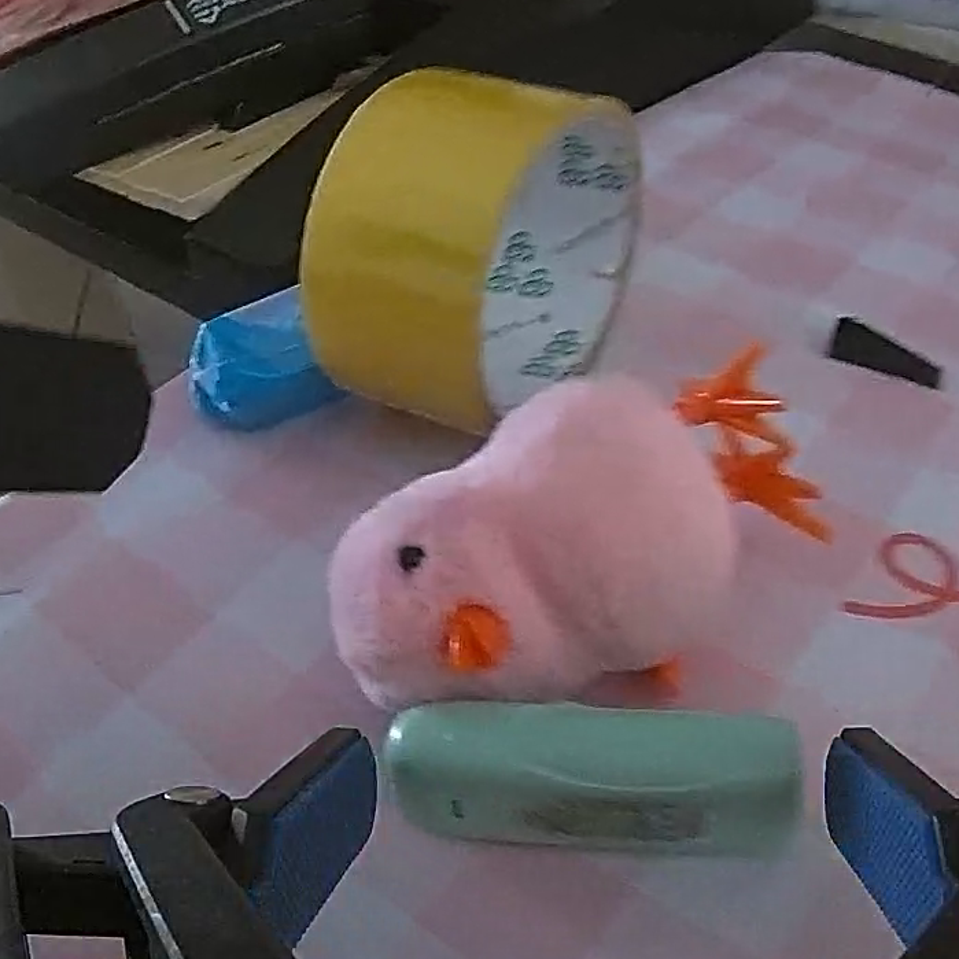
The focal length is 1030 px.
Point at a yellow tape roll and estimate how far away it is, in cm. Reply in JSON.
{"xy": [465, 251], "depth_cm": 19.2}
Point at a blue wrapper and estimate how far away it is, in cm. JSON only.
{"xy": [254, 369], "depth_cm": 23.1}
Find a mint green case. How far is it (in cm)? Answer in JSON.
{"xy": [590, 797], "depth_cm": 16.0}
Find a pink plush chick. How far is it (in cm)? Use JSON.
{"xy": [543, 541], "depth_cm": 16.8}
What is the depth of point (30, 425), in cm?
9.3
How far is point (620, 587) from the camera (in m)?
0.171
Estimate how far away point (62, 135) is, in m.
0.325
